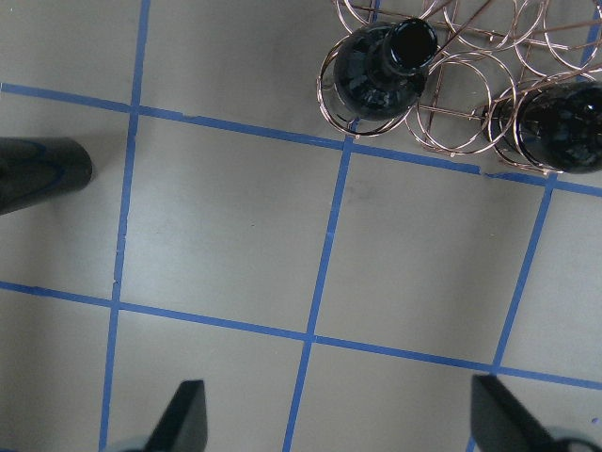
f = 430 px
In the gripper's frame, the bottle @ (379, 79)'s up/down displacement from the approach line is 0.146 m up.
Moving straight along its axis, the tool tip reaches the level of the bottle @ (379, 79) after 0.153 m.
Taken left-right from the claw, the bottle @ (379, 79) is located 0.040 m right.
